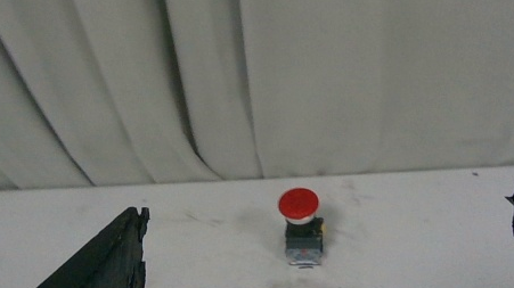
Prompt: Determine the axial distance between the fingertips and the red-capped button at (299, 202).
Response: 0.243 m along the approach axis.

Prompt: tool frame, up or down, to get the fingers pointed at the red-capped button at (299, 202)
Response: Go down.

